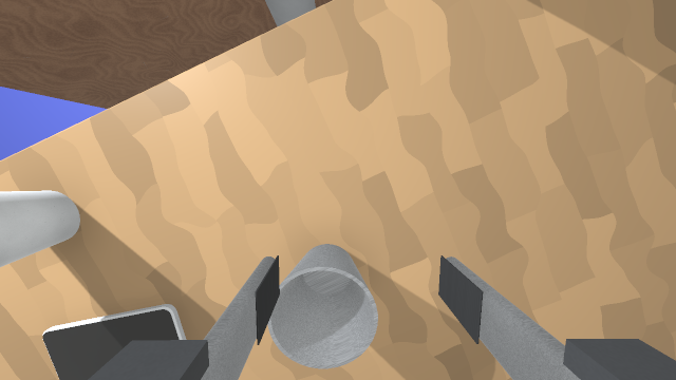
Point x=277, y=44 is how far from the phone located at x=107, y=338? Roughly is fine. 14 inches
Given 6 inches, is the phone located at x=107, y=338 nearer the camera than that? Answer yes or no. no
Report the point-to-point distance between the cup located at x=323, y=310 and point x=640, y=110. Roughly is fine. 14 inches
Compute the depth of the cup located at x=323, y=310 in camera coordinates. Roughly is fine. 9 inches
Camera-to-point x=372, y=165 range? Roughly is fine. 10 inches
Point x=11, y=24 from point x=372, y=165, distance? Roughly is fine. 25 inches
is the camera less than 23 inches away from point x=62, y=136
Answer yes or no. yes
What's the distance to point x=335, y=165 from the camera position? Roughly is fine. 10 inches
